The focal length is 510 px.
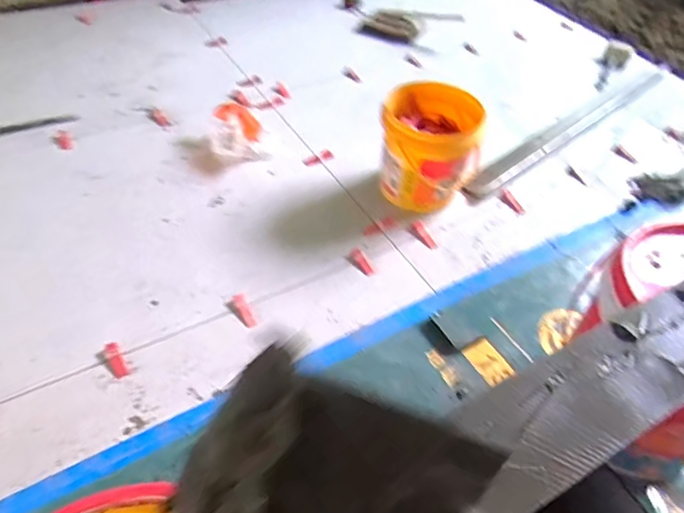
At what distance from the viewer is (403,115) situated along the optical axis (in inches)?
49.18

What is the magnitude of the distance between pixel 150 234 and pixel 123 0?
1273mm

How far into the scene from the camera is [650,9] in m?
2.13

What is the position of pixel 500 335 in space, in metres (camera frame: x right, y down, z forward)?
(0.330, 0.165, 1.066)

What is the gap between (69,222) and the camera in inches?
47.46

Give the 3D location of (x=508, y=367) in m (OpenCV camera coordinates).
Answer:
(0.332, 0.221, 1.020)

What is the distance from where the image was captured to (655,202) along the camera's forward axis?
1.39 meters

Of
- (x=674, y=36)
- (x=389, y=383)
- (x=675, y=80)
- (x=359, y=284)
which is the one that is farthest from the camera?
(x=674, y=36)

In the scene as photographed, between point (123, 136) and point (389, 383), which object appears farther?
point (123, 136)

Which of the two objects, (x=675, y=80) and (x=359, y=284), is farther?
(x=675, y=80)

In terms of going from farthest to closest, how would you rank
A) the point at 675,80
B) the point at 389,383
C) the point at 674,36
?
the point at 674,36
the point at 675,80
the point at 389,383

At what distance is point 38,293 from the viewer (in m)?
1.05

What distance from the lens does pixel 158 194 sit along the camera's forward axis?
127.3 centimetres

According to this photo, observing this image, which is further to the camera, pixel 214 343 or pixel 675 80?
pixel 675 80

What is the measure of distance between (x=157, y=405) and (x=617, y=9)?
7.949 ft

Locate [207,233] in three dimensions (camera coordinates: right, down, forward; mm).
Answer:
(-314, -54, 1197)

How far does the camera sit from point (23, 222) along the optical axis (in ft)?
3.90

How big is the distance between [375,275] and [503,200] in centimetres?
46.1

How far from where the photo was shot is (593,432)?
55.7 cm

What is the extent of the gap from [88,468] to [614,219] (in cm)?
131.7

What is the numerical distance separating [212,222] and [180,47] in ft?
3.00

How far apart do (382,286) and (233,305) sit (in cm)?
32.6

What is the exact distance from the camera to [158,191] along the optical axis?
4.192 feet
